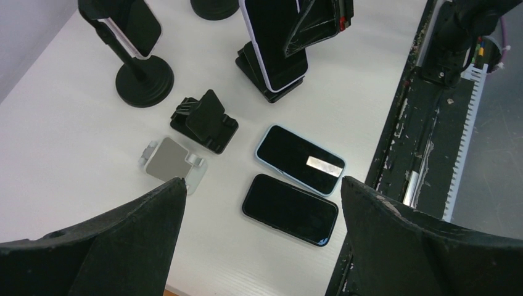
[request] Ignoring the half of the frame that the round-based pole stand @ (144, 87) is in, which half remains to look at, left or right?
[reply] right
[request] Which half of the photo, right or left, would you crop off to get rid of the round-based pole stand @ (144, 87)?
[reply] left
